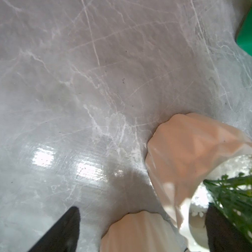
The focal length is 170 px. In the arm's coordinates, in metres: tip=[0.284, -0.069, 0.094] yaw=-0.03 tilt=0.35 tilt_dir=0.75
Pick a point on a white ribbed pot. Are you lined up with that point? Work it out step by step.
White ribbed pot: pixel (135, 245)
Going straight down, the gripper lands at: (124, 154)
Error right in the image ≈ 0.003 m
Error up in the image ≈ -0.071 m
Image right, in the arm's axes = (cos(yaw), sin(yaw)) = (cos(-0.03), sin(-0.03)) = (1.000, -0.030)
Image up, in the arm's axes = (-sin(yaw), cos(yaw)) = (0.030, 1.000)
Move = error right × image right + error up × image up = 0.003 × (1.000, -0.030) + (-0.071) × (0.030, 1.000) = (0.001, -0.071) m
Goal = tip + move = (0.284, -0.069) + (0.001, -0.071) = (0.285, -0.140) m
Distance to move = √(0.001² + (-0.071)²) = 0.071 m
Lined up (within 0.02 m)? 0.071 ≥ 0.02, so no
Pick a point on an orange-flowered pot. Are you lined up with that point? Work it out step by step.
Orange-flowered pot: pixel (183, 154)
Going straight down, the gripper lands at: (124, 154)
Error right in the image ≈ 0.034 m
Error up in the image ≈ 0.021 m
Image right, in the arm's axes = (cos(yaw), sin(yaw)) = (cos(-0.03), sin(-0.03)) = (1.000, -0.030)
Image up, in the arm's axes = (-sin(yaw), cos(yaw)) = (0.030, 1.000)
Move = error right × image right + error up × image up = 0.034 × (1.000, -0.030) + 0.021 × (0.030, 1.000) = (0.035, 0.020) m
Goal = tip + move = (0.284, -0.069) + (0.035, 0.020) = (0.319, -0.049) m
Distance to move = √(0.035² + 0.020²) = 0.040 m
Lined up (within 0.02 m)? 0.040 ≥ 0.02, so no
